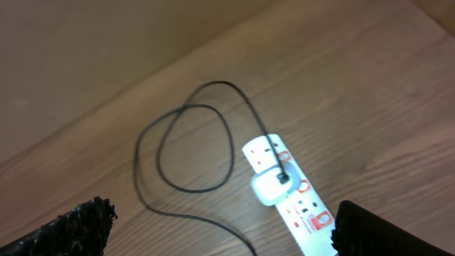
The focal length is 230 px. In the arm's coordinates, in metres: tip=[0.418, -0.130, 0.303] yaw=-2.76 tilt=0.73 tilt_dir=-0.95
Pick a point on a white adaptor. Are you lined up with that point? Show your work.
White adaptor: at (291, 195)
Going straight down, the gripper lands at: (262, 198)
Offset right in the picture: about 0.043 m
Offset up in the picture: about 0.005 m
Picture right, in the arm's axes = (cos(yaw), sin(yaw)) = (cos(-2.76), sin(-2.76)) = (-0.928, -0.372)
Picture up, in the arm's axes = (-sin(yaw), cos(yaw)) = (0.372, -0.928)
Move = offset right * picture right + offset up * picture up = 0.043 * (-0.928, -0.372) + 0.005 * (0.372, -0.928) = (-0.038, -0.021) m
Goal = tip + move = (0.418, -0.130) + (-0.038, -0.021) = (0.380, -0.151) m
Distance to move = sqrt((-0.038)^2 + (-0.021)^2) = 0.043 m
Lined up (within 0.02 m)? 0.043 >= 0.02, so no
